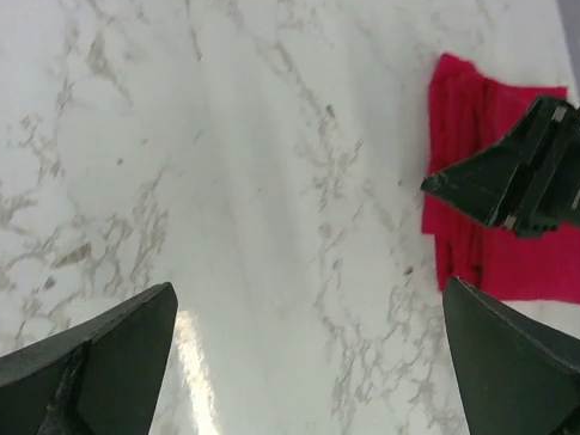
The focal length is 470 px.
The range from the camera to the spot at <189, 155> is 354mm.
Comparing the spot at <498, 142> with the spot at <391, 283>, the object at greater depth is the spot at <391, 283>.
Of the spot at <129, 332> and the spot at <466, 233>, the one in front from the camera's view is the spot at <129, 332>.
The distance from the camera to the spot at <114, 270> comes out to 318mm.
A straight line from the spot at <498, 142> to the spot at <466, 233> would be 116mm long.
The camera is separated from the spot at <421, 195> by 456mm.
The straight-line distance between the spot at <421, 195> and the spot at <129, 332> is 385mm.
